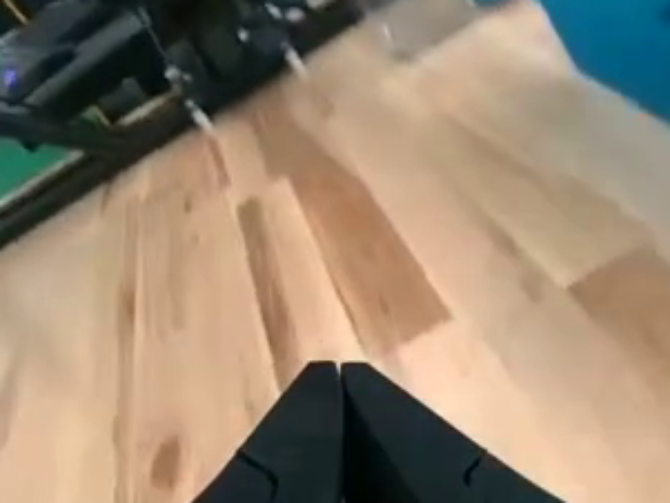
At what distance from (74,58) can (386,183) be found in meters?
0.701

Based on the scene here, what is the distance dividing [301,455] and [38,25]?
139.7cm

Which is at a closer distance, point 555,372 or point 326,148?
point 555,372

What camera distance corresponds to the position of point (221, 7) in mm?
685

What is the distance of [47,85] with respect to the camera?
961 millimetres

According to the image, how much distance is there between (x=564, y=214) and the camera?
346mm

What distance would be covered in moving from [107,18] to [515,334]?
3.088 feet

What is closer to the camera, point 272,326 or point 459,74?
point 272,326

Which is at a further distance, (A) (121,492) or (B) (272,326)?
(B) (272,326)

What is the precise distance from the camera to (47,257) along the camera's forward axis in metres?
0.647

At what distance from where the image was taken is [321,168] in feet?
1.663

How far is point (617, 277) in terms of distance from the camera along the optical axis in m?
0.300

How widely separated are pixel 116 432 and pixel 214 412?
66 millimetres

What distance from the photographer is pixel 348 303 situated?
373mm

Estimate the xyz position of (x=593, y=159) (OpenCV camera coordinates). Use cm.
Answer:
(12.7, -4.6, 36.7)

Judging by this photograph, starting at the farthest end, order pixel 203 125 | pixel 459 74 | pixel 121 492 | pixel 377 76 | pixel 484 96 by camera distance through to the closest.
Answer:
pixel 203 125
pixel 377 76
pixel 459 74
pixel 484 96
pixel 121 492

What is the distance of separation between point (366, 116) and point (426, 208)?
0.153 metres

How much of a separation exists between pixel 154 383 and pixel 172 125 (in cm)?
37.9

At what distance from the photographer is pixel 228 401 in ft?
1.176

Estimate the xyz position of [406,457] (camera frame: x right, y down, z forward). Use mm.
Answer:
(7, 21, 74)

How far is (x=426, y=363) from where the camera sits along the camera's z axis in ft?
1.027

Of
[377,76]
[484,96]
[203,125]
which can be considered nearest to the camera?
[484,96]

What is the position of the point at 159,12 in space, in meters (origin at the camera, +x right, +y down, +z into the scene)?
(-0.166, -0.225, 0.670)
